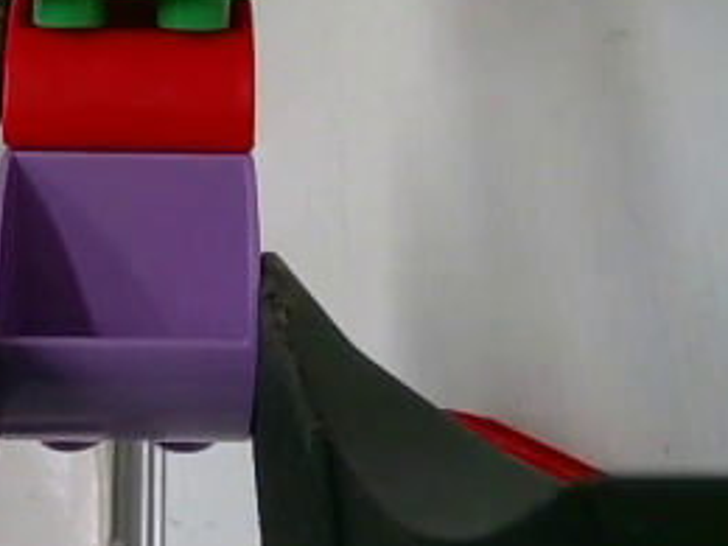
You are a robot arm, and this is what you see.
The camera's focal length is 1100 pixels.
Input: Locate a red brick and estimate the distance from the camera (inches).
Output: <130, 79>, 5 inches
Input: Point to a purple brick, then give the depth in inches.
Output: <124, 267>, 5 inches
